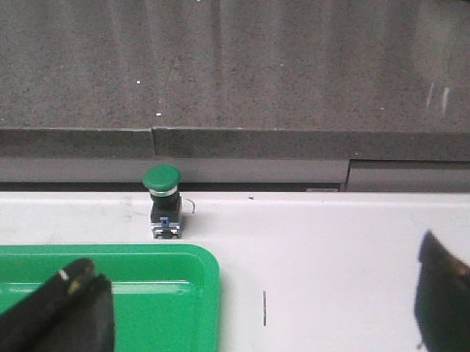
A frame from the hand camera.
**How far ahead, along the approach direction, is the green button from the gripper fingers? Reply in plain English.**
13.8 in or so.

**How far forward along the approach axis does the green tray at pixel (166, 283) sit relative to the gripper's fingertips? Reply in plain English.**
About 11.7 in, forward only.

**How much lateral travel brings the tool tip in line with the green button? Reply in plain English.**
Roughly 3.8 in to the left for the green button.

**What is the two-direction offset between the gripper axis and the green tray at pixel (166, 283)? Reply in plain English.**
In the gripper's own frame, pointing the fingers straight at the green tray at pixel (166, 283) calls for a shift of 3.4 in to the left and 8.2 in down.

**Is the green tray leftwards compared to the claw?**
Yes

